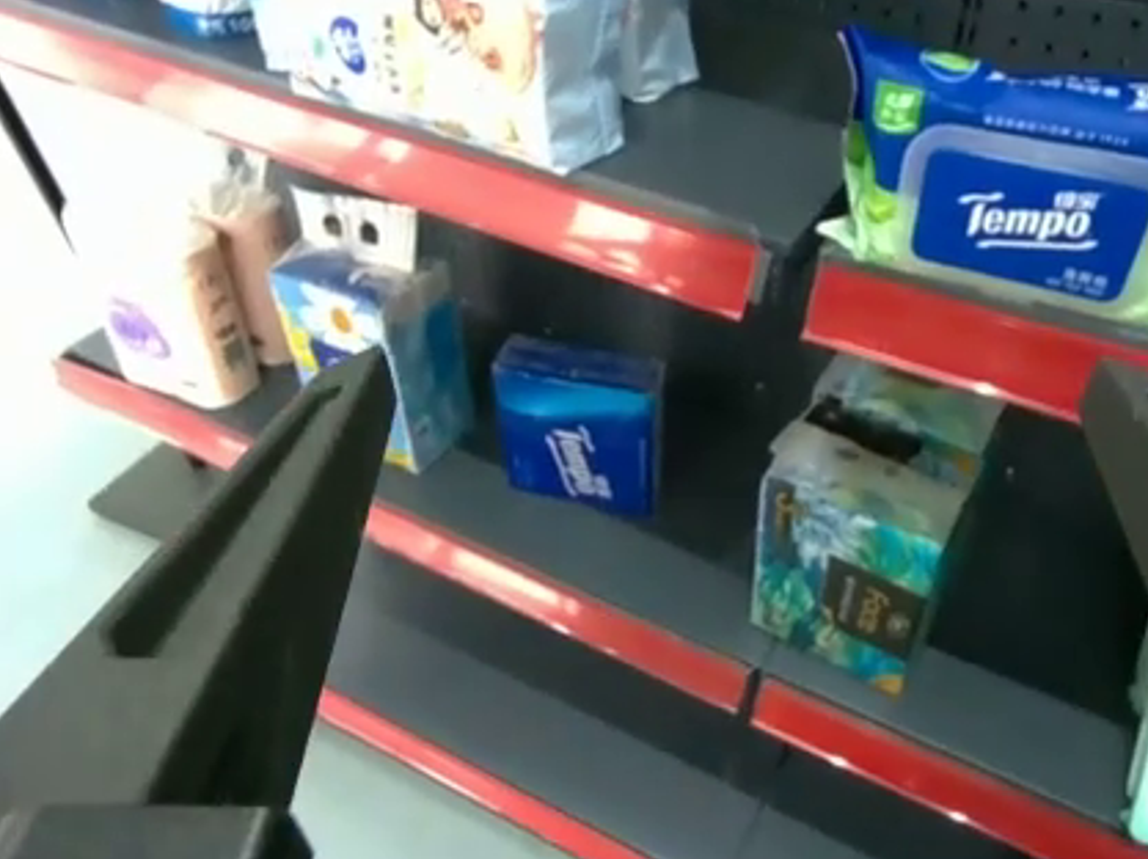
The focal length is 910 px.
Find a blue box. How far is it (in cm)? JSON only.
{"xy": [576, 425], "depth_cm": 83.8}
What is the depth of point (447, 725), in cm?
118.8
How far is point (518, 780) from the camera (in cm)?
113.0
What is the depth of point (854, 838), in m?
1.061
